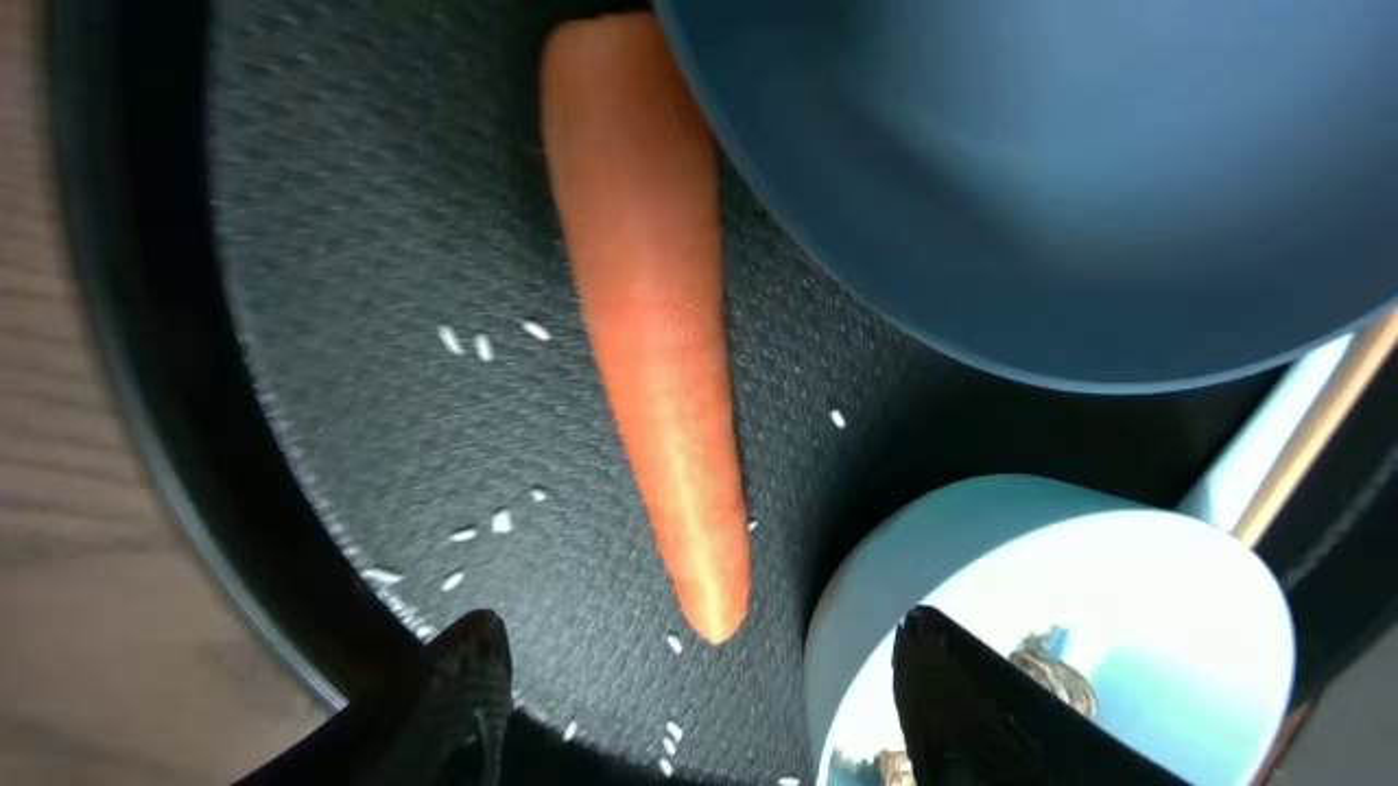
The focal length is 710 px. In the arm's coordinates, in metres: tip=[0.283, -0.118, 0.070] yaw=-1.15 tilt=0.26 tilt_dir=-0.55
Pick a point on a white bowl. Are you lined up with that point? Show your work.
White bowl: at (1202, 664)
Where the gripper would land: (641, 471)
Error right in the picture ~ 0.144 m
Error up in the picture ~ -0.061 m
Picture right, in the arm's axes = (cos(yaw), sin(yaw)) = (cos(-1.15), sin(-1.15)) = (0.408, -0.913)
Picture up, in the arm's axes = (-sin(yaw), cos(yaw)) = (0.913, 0.408)
Move = error right * picture right + error up * picture up = 0.144 * (0.408, -0.913) + (-0.061) * (0.913, 0.408) = (0.003, -0.156) m
New position = tip + move = (0.283, -0.118) + (0.003, -0.156) = (0.286, -0.274) m
Distance to move = sqrt(0.003**2 + (-0.156)**2) = 0.156 m
Lined up (within 0.02 m)? 0.156 >= 0.02, so no
